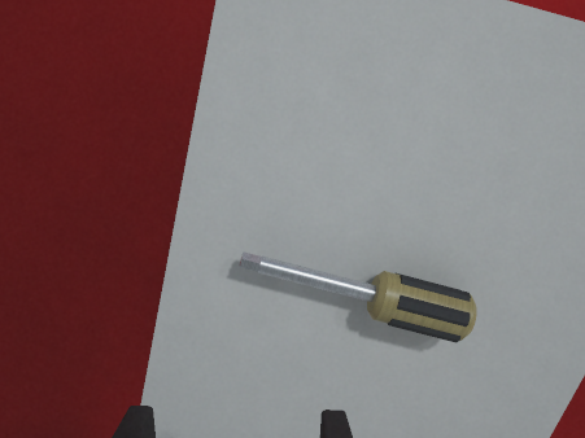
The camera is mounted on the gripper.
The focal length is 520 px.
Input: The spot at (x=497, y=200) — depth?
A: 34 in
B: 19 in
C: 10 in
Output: C
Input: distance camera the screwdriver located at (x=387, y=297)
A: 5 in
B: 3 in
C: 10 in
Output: C
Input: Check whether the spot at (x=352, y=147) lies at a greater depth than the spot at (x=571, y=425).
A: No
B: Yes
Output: A
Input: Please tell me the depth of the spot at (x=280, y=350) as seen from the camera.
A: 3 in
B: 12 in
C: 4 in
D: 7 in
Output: B
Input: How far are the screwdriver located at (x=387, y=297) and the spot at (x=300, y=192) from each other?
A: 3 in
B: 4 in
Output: A
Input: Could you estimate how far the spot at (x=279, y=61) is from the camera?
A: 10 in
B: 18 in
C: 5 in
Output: A
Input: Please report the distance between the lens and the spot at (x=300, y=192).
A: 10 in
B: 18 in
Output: A
